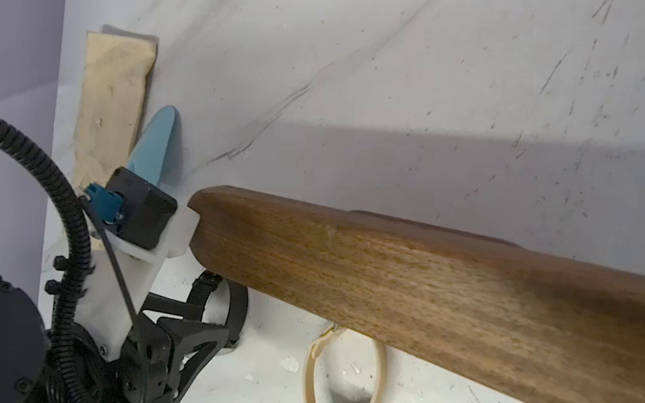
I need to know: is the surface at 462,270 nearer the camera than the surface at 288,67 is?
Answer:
yes
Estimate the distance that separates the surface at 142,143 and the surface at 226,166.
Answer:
110 mm
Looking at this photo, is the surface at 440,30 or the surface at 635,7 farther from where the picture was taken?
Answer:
the surface at 440,30
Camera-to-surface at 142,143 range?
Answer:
412 mm
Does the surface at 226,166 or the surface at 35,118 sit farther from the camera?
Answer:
the surface at 35,118
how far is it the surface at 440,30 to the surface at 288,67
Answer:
117 mm
